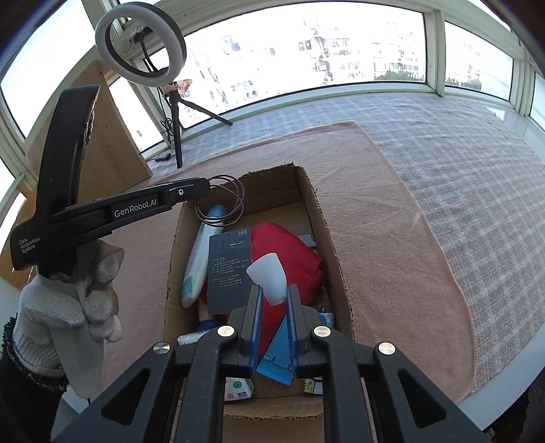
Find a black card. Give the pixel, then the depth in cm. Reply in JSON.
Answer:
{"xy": [229, 269], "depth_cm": 20.4}

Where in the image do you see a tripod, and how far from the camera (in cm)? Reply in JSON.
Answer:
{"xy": [175, 122], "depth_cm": 41.4}

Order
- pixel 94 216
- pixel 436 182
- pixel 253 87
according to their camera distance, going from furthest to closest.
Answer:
pixel 253 87
pixel 436 182
pixel 94 216

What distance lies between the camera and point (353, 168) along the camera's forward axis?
1.015ft

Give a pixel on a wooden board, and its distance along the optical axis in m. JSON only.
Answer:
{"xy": [102, 150], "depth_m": 0.414}

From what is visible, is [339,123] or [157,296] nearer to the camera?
[157,296]

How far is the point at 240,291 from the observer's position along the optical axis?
0.188 m

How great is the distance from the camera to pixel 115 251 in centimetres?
11.4

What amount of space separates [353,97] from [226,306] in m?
0.602

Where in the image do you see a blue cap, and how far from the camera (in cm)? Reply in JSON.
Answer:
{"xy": [216, 212], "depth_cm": 27.3}

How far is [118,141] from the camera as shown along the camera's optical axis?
40.9 cm

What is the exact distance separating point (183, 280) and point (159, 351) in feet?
0.583

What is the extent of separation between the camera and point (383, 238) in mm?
233

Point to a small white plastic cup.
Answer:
(268, 274)

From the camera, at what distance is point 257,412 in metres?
0.125

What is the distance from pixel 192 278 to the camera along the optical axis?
201 millimetres

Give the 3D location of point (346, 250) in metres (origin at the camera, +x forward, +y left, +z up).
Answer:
(0.239, -0.087, -0.017)

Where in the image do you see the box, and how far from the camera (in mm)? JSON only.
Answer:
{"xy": [317, 213], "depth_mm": 211}

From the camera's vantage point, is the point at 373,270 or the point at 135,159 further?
the point at 135,159

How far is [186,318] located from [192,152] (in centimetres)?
44.7

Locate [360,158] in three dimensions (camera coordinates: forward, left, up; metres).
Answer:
(0.318, -0.148, 0.133)

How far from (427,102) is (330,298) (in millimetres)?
636

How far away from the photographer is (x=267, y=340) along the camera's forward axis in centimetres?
17.7
